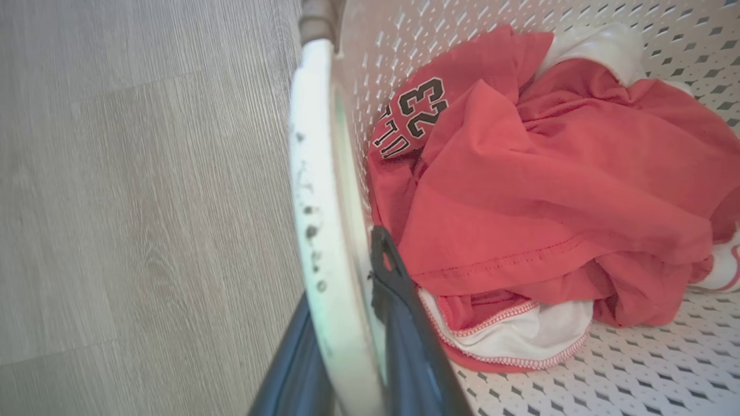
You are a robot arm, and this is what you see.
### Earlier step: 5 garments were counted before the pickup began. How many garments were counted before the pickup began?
5 garments

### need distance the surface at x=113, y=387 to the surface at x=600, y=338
roughly 52.7 cm

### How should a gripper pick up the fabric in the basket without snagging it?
Pinch a loose fold near the middle and lift it slowly straight up, clear of the basket's rim.

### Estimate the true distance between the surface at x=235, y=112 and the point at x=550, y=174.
roughly 36.5 cm

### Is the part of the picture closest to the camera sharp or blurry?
Blurry

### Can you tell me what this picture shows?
It shows red and white clothing in a white perforated basket on a wood-look floor, with a gripper near the basket's rim.

